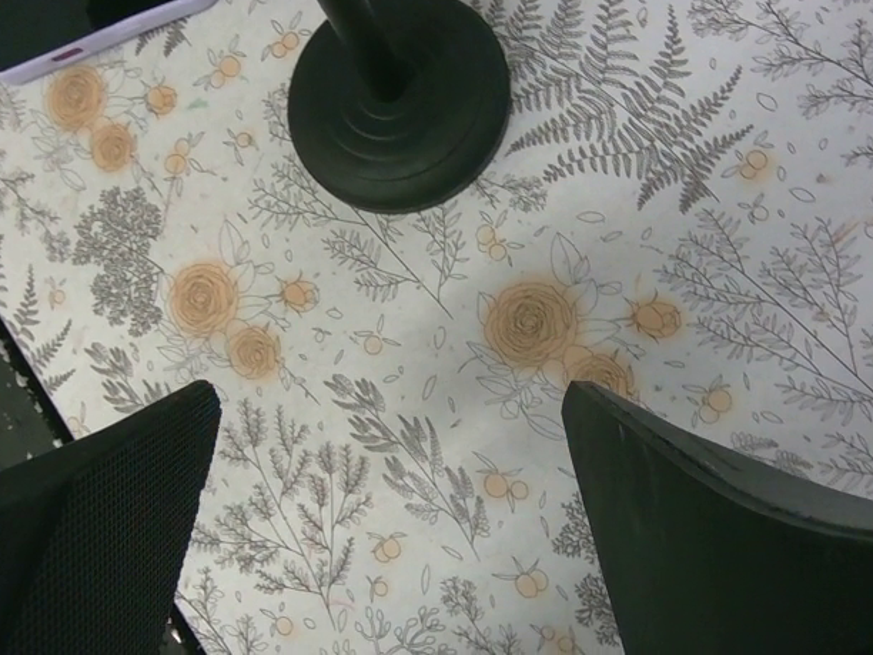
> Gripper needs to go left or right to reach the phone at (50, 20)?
left
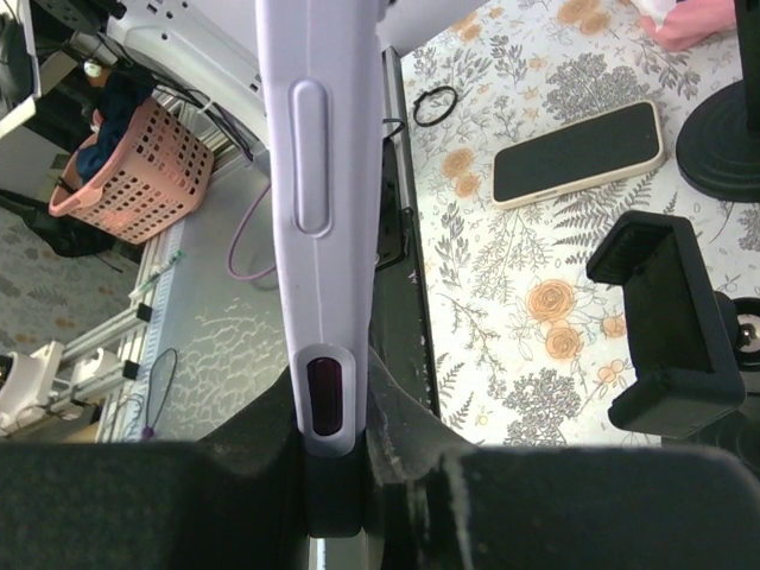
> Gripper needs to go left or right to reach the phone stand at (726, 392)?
right
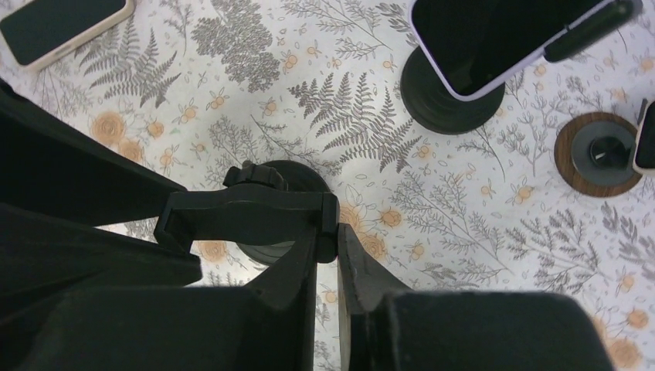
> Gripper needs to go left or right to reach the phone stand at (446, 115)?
right
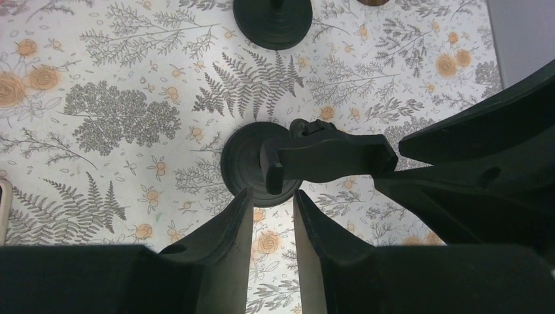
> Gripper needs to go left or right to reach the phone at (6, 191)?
left
